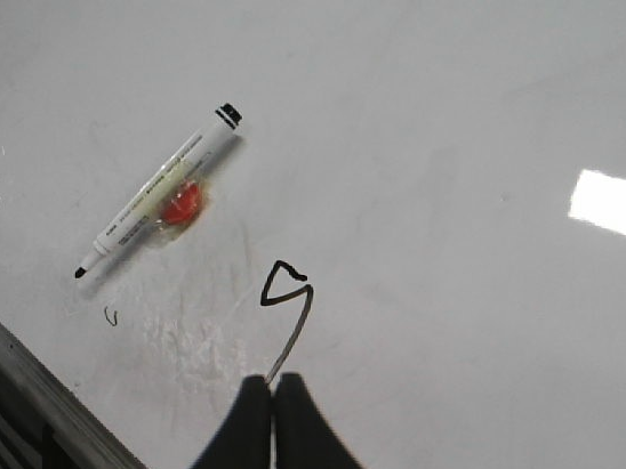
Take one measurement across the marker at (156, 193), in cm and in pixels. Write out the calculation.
Physical span ≈ 1.8 cm
Edge pixels: (145, 183), (166, 203)
Span in the image = √((166 - 145)² + (203 - 183)²) = 29 px
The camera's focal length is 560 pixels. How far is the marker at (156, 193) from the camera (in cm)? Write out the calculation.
Distance from the camera = focal length × physical span / span in the image = 560 × 1.8 / 29 = 34.8 cm
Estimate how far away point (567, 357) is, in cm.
22.9
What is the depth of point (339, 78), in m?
0.334
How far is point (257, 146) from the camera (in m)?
0.344
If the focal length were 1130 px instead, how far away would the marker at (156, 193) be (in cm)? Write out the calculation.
Distance from the camera = focal length × physical span / span in the image = 1130 × 1.8 / 29 = 70.1 cm
